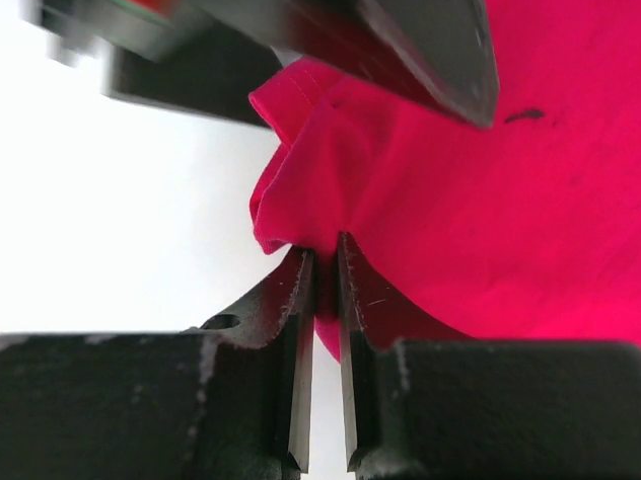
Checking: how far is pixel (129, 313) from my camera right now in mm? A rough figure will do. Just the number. 207
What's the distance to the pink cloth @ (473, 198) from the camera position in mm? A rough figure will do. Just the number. 186
